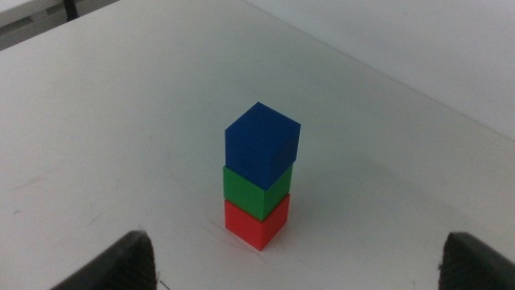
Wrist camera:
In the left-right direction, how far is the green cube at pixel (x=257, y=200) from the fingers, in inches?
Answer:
0.9 inches to the left.
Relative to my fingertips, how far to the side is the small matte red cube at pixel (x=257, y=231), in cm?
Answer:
2.3 centimetres to the left.
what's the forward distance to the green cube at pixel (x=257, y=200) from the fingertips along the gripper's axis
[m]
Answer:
Roughly 0.310 metres.
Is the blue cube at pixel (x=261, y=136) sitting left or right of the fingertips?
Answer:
Left.
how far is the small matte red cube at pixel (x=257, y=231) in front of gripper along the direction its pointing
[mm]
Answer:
Roughly 327 millimetres.
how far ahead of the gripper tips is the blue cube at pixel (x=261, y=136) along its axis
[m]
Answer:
Roughly 0.300 metres.
